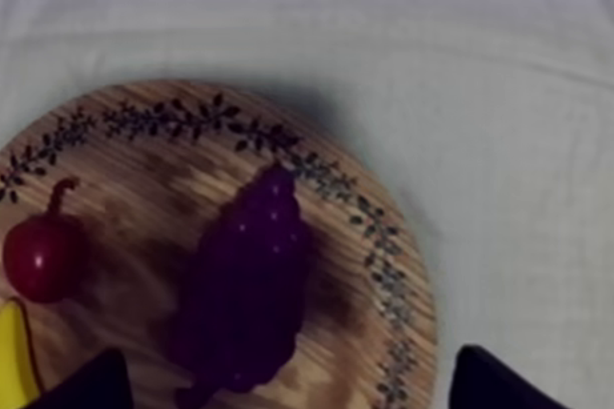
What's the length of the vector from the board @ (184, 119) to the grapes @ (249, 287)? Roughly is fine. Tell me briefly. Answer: About 10 cm.
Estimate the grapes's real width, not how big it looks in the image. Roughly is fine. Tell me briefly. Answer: Something like 6 cm.
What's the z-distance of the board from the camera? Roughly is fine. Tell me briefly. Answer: It's 27 cm away.
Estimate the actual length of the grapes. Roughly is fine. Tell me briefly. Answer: close to 13 cm
